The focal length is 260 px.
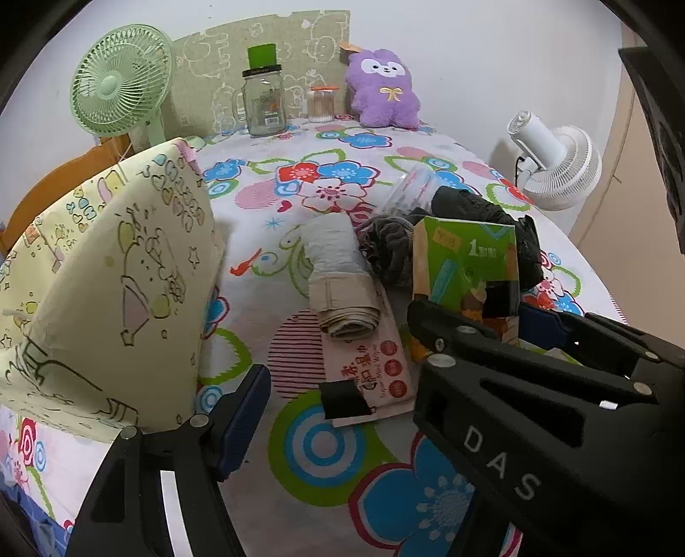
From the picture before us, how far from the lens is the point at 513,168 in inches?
26.50

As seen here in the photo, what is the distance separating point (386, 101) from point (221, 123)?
15.01 inches

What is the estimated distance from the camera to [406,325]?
143 millimetres

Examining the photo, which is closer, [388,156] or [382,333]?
[382,333]

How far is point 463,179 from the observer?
276 mm

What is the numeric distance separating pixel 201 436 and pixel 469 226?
13.5 cm

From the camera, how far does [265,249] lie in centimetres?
19.3

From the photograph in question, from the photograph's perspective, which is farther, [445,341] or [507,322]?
[507,322]

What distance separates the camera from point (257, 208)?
231 mm

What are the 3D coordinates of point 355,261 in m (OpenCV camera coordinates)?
(0.006, -0.022, 0.150)

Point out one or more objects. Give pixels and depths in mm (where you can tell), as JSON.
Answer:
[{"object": "yellow gift bag", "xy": [116, 274]}, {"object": "rolled beige cloth", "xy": [343, 291], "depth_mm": 133}]

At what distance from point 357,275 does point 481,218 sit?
92mm

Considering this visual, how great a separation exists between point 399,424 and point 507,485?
0.08 meters

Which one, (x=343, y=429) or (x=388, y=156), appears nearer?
(x=343, y=429)

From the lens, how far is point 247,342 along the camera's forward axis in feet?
0.47

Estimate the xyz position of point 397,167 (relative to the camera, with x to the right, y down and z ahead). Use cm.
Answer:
(6.4, -16.0, 28.8)

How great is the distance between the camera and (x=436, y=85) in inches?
18.37

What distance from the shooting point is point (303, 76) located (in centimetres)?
42.8
